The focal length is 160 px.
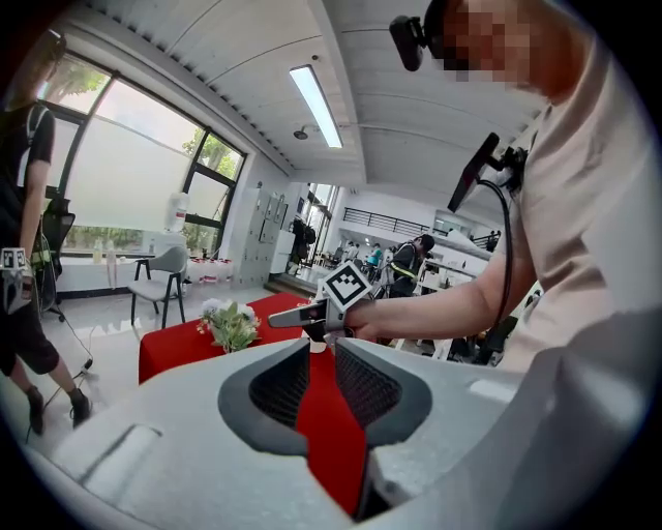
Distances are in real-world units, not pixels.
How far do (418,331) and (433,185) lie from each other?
3456 mm

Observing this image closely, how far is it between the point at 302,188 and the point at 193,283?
139.98 inches

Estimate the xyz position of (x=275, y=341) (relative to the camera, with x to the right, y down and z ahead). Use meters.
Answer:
(-0.174, 0.271, 0.484)

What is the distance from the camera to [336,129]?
1.538 m

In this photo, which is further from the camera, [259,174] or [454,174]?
[259,174]

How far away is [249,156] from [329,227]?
2.903 m

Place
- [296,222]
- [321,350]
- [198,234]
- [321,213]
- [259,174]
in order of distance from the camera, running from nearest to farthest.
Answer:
[321,350] → [198,234] → [259,174] → [296,222] → [321,213]

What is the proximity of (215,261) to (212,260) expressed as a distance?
71 millimetres

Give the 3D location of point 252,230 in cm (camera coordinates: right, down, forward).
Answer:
(-131.4, -55.2, 261.0)

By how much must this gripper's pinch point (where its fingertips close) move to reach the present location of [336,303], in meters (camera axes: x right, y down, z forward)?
(0.008, 0.017, 0.144)

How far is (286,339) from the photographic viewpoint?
514 millimetres

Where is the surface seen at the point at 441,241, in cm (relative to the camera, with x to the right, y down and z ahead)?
(213.5, -36.8, 254.8)

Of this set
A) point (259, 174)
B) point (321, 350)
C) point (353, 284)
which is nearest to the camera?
point (353, 284)

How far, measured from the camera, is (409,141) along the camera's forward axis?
174.5 centimetres

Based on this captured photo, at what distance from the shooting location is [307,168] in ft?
11.354

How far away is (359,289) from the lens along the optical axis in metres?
0.257

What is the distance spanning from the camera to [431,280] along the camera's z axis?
2.337 m

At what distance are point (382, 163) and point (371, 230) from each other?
251.8 centimetres

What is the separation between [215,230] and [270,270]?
1439mm

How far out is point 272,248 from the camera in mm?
3266

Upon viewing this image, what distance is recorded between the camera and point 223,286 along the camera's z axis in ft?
8.155

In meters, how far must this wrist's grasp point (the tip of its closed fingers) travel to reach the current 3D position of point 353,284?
0.156

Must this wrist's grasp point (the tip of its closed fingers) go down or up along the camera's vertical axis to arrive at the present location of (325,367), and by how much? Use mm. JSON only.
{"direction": "down", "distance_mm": 265}

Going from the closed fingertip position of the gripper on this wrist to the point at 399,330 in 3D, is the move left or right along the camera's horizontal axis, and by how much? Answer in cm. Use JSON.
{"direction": "right", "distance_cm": 12.2}

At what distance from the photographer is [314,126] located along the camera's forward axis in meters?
1.967

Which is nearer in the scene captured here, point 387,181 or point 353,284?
point 353,284

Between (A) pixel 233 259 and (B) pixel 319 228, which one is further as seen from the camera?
(B) pixel 319 228
